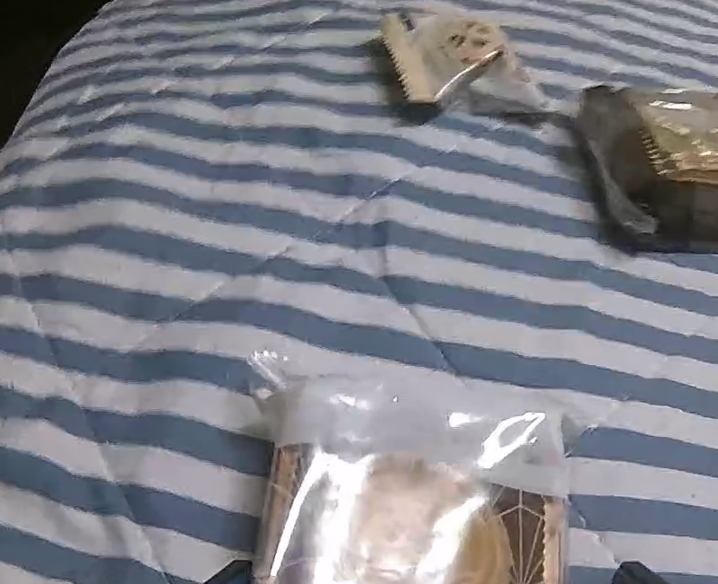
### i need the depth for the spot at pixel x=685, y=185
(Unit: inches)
8.3 inches

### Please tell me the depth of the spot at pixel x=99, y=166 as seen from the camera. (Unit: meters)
0.238 meters

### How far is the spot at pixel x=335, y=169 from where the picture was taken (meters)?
0.241 meters

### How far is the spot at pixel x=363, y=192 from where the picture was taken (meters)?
0.234 meters

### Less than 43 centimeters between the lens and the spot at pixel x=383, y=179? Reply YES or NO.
YES

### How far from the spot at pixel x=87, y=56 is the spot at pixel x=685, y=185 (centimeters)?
28.6 centimeters

